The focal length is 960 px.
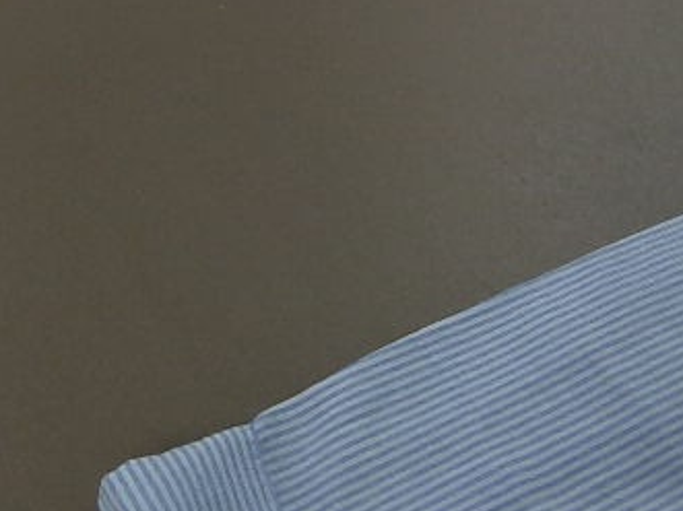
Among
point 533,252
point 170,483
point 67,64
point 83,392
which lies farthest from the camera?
point 67,64

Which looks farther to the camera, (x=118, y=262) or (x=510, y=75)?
(x=510, y=75)

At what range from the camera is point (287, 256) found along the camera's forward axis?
262 millimetres

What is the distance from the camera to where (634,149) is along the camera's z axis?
29.9cm

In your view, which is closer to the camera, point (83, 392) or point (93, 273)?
point (83, 392)

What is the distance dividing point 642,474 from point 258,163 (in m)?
0.131

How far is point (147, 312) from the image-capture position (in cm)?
24.6

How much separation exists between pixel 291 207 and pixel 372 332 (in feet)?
0.149

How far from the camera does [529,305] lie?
0.854 feet

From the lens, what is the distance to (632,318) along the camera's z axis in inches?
10.19

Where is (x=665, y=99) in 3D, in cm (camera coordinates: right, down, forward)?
(10.3, -5.0, 31.4)

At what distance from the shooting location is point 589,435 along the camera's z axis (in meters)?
0.238

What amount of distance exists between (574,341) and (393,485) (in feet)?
0.211

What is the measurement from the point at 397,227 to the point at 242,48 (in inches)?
3.33

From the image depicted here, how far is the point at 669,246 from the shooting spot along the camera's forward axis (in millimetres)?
276

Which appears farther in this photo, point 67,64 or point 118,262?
point 67,64

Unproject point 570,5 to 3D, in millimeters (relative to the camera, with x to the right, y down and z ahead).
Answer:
(79, -87, 337)

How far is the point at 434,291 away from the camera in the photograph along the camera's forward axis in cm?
26.0

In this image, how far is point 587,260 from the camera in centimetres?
27.1

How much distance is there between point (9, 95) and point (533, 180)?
16.0cm

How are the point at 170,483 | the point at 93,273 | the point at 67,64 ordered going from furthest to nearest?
the point at 67,64, the point at 93,273, the point at 170,483

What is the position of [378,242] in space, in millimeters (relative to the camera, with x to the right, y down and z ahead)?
(10, -4, 268)
